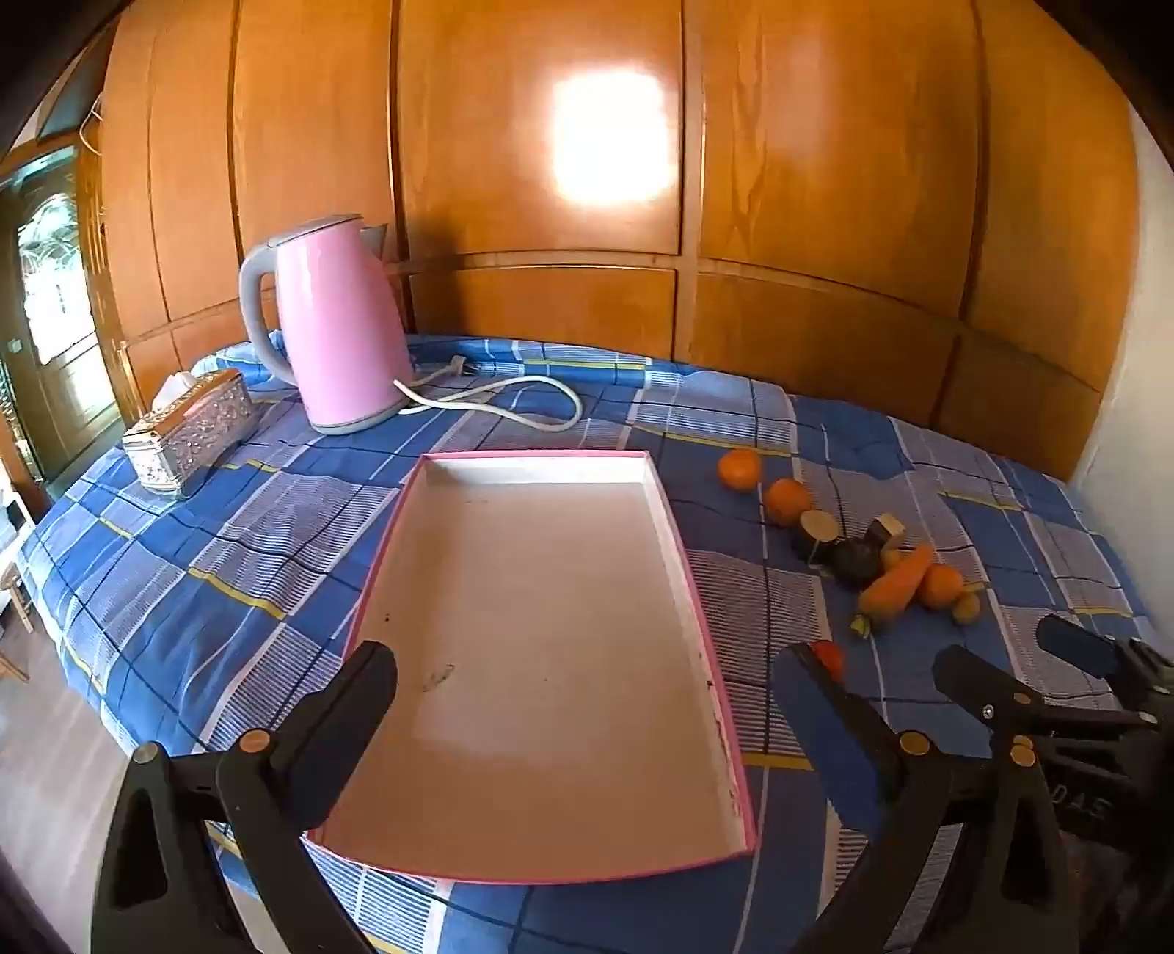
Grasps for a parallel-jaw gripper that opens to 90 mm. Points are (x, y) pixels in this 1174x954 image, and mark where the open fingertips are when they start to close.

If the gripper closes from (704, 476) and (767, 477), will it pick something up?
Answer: Yes

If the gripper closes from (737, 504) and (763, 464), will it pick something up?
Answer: Yes

